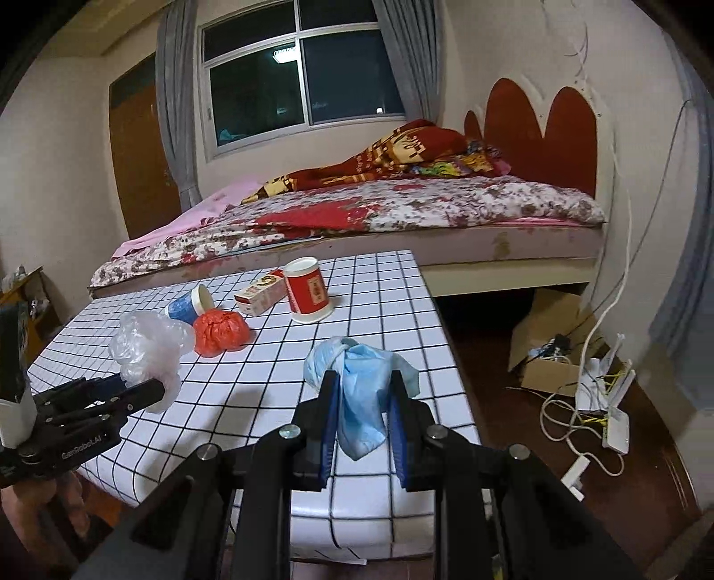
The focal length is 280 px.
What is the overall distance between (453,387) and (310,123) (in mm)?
2157

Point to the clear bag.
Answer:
(147,353)

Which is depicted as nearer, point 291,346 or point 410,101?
point 291,346

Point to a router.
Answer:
(616, 428)

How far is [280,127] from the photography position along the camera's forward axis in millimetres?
1746

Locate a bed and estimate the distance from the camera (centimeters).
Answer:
(402,214), 64.1 centimeters

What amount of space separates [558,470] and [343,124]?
2.280 metres

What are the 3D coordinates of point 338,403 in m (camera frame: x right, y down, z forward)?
(-0.009, 0.038, 0.104)

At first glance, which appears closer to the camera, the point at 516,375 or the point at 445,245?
the point at 445,245

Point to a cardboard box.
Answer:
(549,353)

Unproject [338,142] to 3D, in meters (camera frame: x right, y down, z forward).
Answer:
(-0.162, -1.238, 1.784)

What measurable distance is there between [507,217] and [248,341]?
0.684m

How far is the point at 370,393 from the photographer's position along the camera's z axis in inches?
4.09

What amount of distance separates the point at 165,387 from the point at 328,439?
17.4 centimetres

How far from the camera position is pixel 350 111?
1708 millimetres

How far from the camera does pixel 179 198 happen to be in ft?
6.025

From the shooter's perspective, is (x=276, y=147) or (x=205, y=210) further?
(x=276, y=147)

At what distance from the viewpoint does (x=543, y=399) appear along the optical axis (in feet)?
2.208

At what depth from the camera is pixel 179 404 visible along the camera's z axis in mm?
277

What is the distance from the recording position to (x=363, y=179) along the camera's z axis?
133.4 centimetres

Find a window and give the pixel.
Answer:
(304, 76)

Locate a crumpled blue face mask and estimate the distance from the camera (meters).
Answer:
(362, 388), 0.107 meters

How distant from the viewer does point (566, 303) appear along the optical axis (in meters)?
0.777
